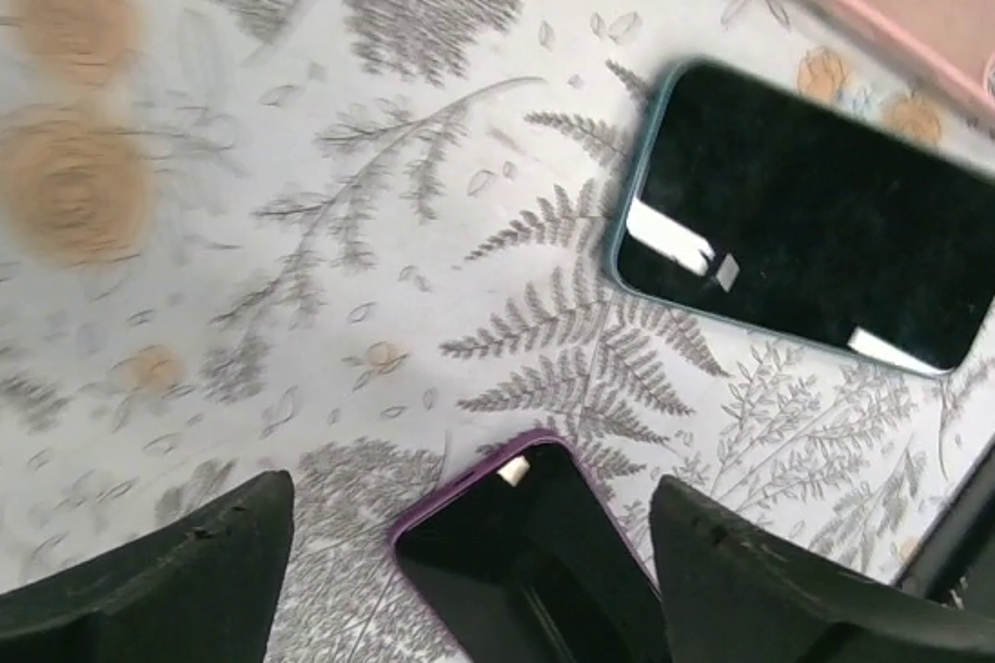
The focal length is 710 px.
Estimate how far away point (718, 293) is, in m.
0.23
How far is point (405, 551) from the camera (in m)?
0.23
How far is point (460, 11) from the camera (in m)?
0.19
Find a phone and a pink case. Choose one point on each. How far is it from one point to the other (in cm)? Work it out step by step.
Phone: at (774, 213), depth ≈ 22.2 cm
Pink case: at (968, 22), depth ≈ 21.9 cm
Offset in the image plane ≈ 8.5 cm
Depth offset = 22.2 − 21.9 = 0.3 cm
Distance = √(offset in the image plane² + depth offset²) = √(8.5² + 0.3²) = 8.5 cm
